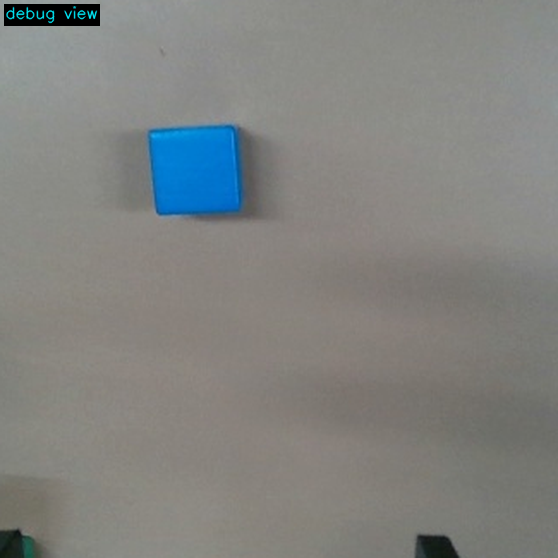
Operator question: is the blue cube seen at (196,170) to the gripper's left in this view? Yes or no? Yes
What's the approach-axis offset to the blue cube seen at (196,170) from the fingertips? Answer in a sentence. Measured along the approach axis, the fingertips are short of the blue cube seen at (196,170) by 234 millimetres.
